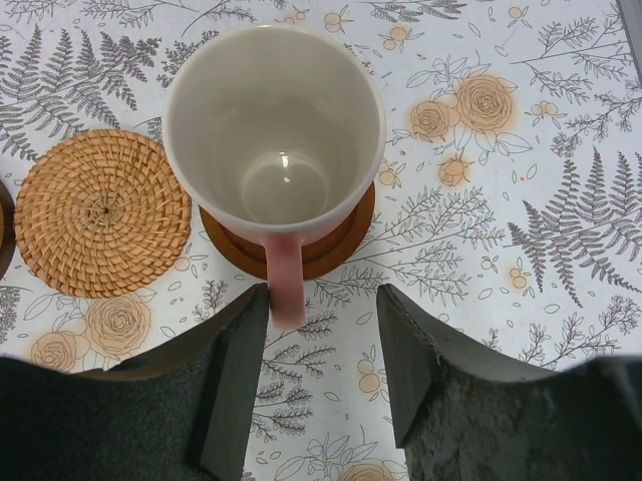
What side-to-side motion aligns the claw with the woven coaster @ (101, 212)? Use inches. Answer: Left 5.4 in.
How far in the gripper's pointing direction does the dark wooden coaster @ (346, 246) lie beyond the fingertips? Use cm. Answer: 7.3 cm.
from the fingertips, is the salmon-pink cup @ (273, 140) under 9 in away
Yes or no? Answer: Yes.
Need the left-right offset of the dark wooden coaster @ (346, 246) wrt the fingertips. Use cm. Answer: Right 1.4 cm.
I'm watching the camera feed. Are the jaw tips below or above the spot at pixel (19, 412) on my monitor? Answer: Above.
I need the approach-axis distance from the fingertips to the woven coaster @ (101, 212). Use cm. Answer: 8.8 cm.
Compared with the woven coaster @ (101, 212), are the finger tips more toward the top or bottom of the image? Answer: Bottom.
